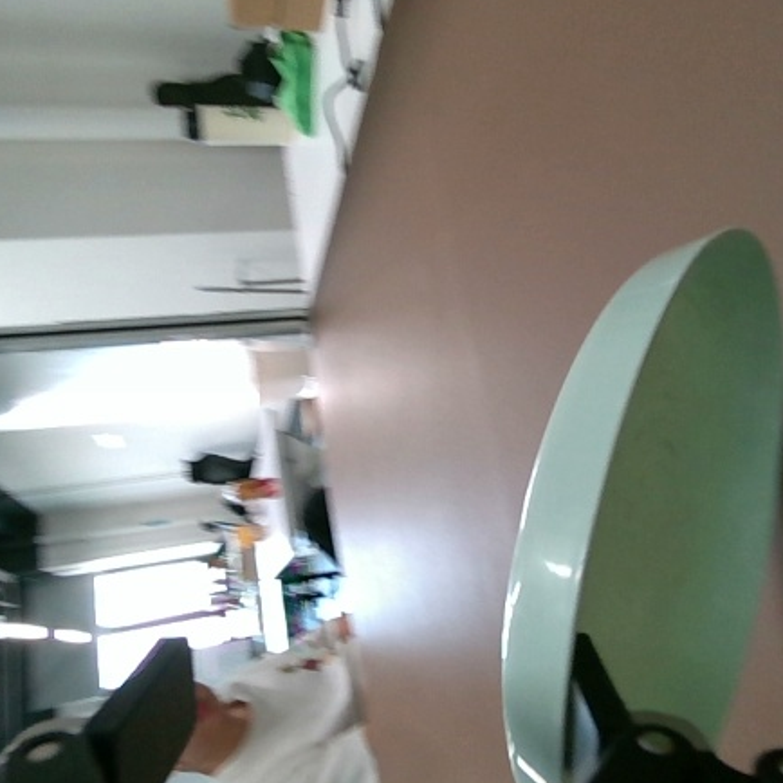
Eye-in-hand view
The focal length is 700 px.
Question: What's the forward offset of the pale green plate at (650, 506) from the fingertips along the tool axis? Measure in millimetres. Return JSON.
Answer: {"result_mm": 28}

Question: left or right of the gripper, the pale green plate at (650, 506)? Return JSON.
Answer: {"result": "right"}

